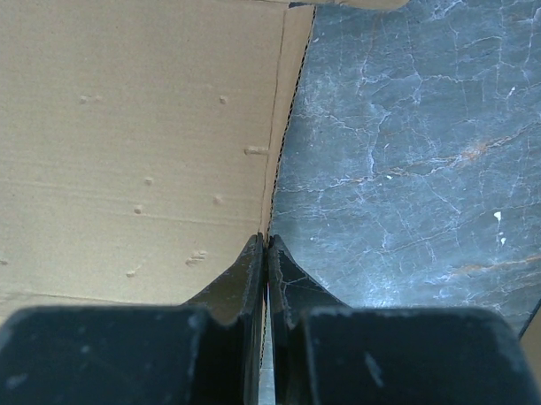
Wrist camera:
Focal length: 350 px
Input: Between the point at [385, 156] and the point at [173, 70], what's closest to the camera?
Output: The point at [173, 70].
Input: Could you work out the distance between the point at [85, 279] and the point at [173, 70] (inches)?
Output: 5.3 inches.
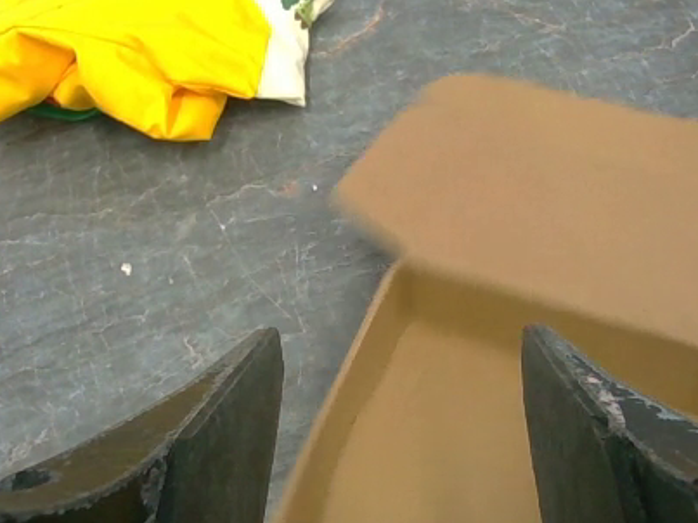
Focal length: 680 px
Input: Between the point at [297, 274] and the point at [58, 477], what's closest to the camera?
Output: The point at [58, 477].
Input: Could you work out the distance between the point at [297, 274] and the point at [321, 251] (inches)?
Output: 0.9 inches.
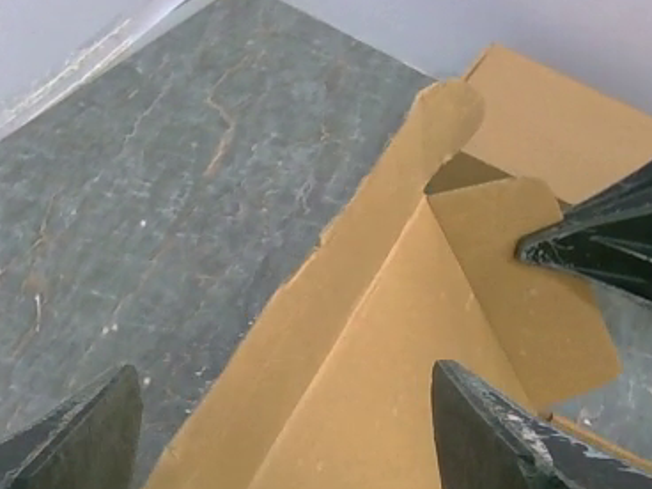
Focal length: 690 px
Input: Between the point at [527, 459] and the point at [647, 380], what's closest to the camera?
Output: The point at [527, 459].
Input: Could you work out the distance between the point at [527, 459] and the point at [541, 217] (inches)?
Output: 11.0 inches.
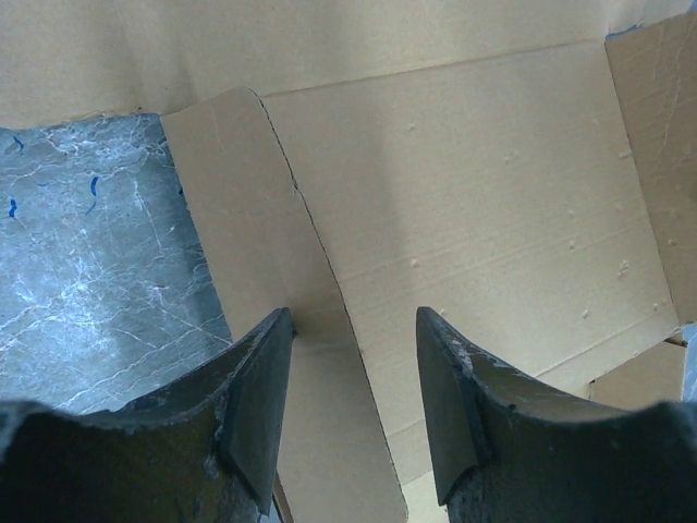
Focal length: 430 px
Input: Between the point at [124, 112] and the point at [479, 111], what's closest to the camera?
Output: The point at [124, 112].
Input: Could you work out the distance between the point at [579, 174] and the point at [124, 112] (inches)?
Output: 8.8 inches.
